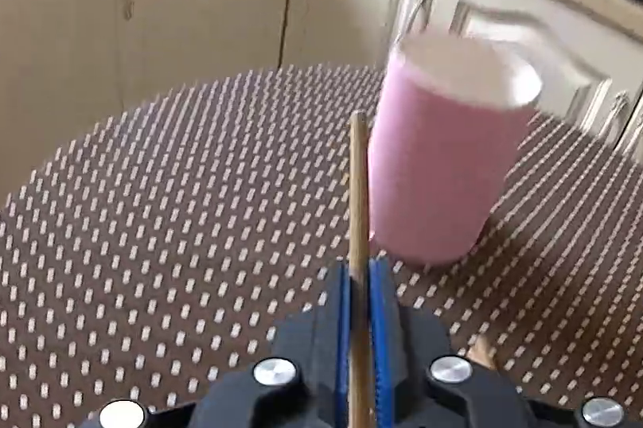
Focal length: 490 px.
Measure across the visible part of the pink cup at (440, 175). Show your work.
Physical span ~ 13.6 cm
Opposite edges: (420, 264), (473, 39)
Span in the image = sqrt((473 - 420)**2 + (264 - 39)**2) = 231 px
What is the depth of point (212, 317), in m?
0.23
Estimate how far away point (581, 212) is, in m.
0.35
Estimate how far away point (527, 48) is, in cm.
76.8
